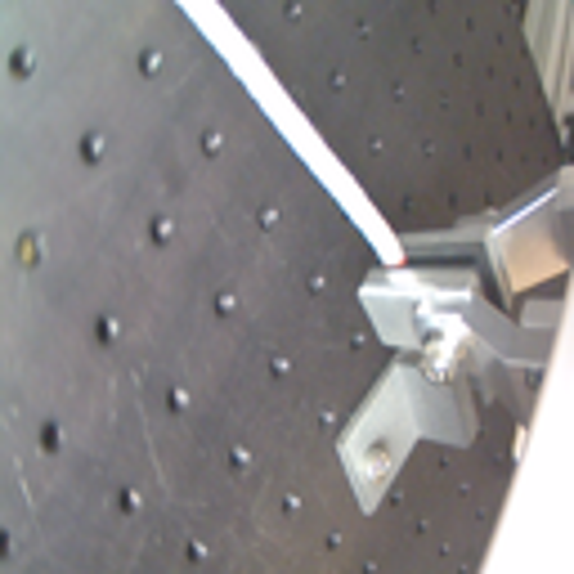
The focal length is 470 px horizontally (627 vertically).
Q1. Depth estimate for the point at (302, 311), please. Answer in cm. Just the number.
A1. 15.3

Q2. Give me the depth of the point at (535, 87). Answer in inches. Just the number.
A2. 10.9

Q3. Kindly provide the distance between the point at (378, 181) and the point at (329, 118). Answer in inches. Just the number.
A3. 1.1

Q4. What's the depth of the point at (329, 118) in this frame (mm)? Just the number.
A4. 161

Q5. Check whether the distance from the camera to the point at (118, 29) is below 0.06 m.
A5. no

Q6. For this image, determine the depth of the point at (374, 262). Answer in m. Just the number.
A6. 0.174

